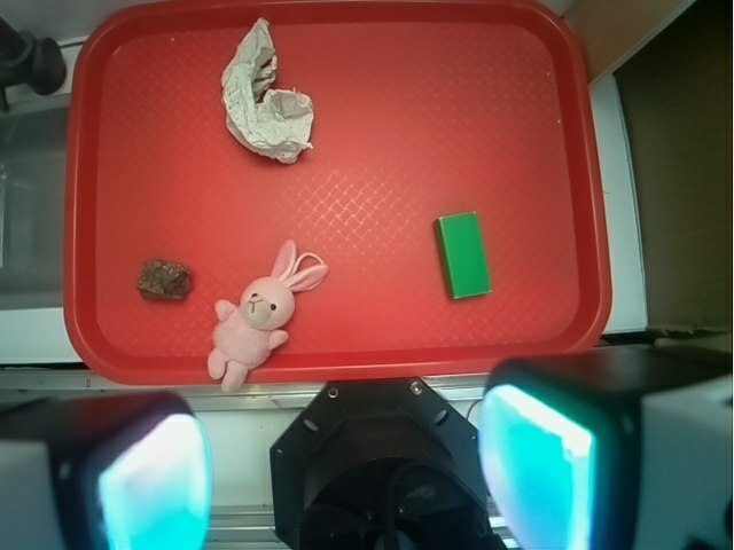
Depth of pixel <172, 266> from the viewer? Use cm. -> 26.3 centimeters.
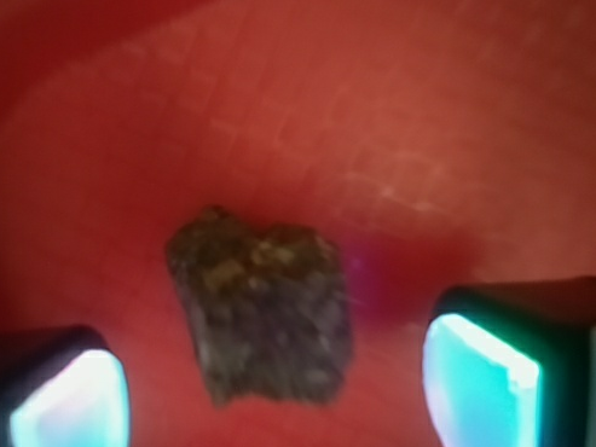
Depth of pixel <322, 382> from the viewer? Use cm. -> 6.3 centimeters.
